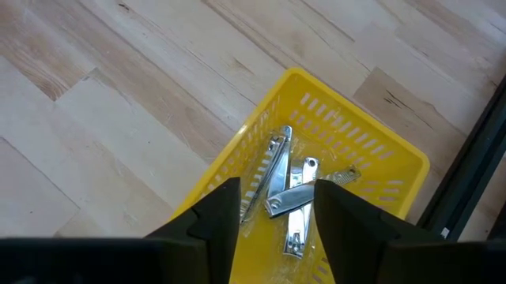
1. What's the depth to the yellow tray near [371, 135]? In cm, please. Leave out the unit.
17
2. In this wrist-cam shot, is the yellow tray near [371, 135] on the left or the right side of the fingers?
right
